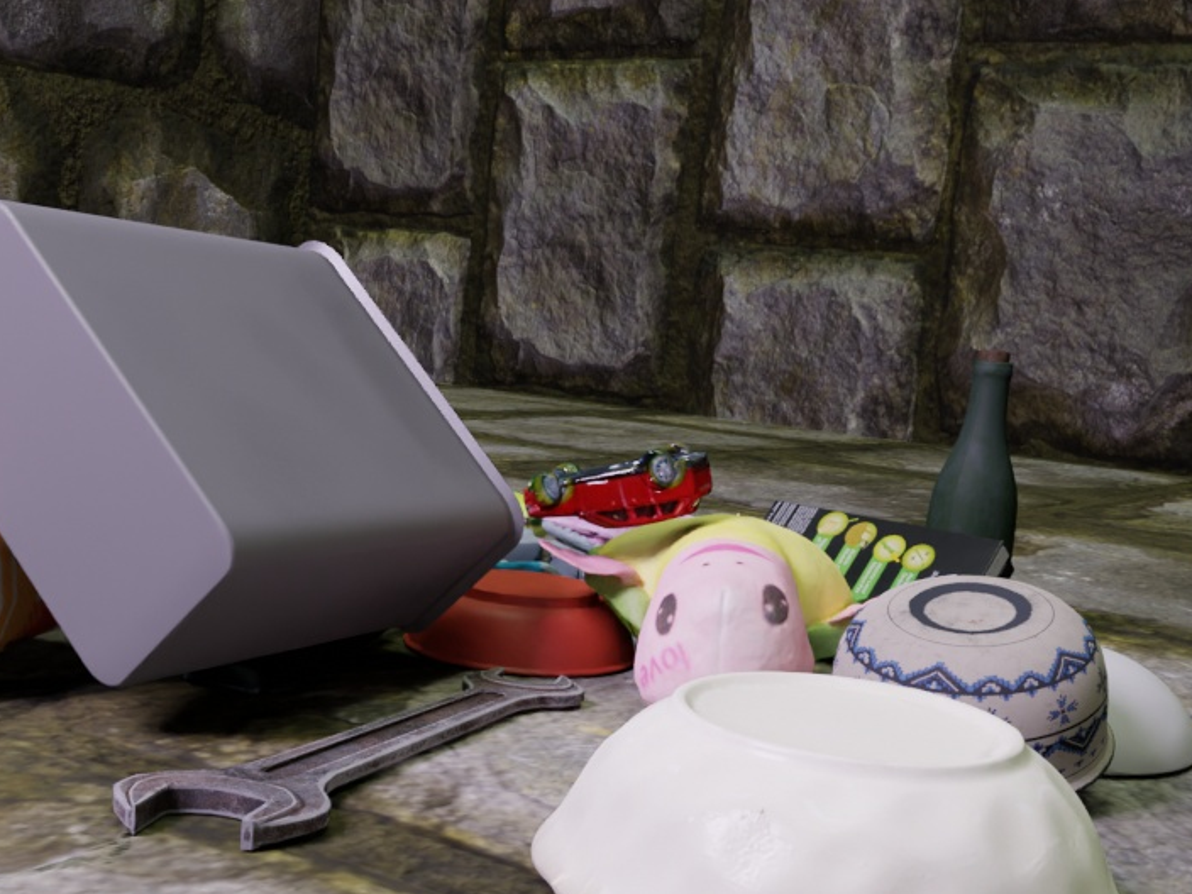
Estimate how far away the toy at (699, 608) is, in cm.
75.7
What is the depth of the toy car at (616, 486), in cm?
73.7
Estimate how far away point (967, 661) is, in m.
0.599
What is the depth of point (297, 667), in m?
0.733
